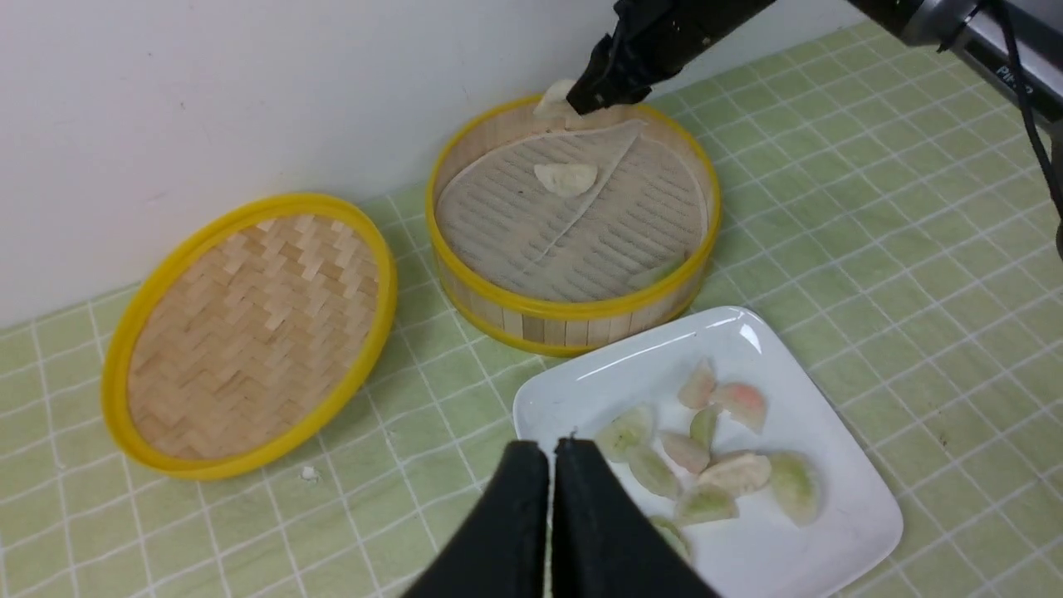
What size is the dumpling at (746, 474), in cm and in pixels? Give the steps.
Real span ≈ 4.1 cm
Edges: (713, 463), (768, 482)
Apparent span = √((768 − 713)² + (482 − 463)²) = 58 px
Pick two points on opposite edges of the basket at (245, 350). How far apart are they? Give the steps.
Real span ≈ 25.7 cm
Edges: (130, 457), (368, 219)
Apparent span = √((368 − 130)² + (457 − 219)²) = 337 px
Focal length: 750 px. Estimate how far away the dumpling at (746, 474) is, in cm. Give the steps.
Distance = focal length × real span ÷ apparent span = 750 × 4.1 ÷ 58 = 53.0 cm
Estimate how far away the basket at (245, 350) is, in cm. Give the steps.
Distance = focal length × real span ÷ apparent span = 750 × 25.7 ÷ 337 = 57.2 cm
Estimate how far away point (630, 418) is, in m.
0.580
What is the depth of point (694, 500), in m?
0.546
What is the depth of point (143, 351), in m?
0.645
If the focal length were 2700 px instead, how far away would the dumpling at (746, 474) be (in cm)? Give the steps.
Distance = focal length × real span ÷ apparent span = 2700 × 4.1 ÷ 58 = 190.9 cm
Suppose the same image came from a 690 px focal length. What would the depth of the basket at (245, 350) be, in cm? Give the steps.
Distance = focal length × real span ÷ apparent span = 690 × 25.7 ÷ 337 = 52.6 cm
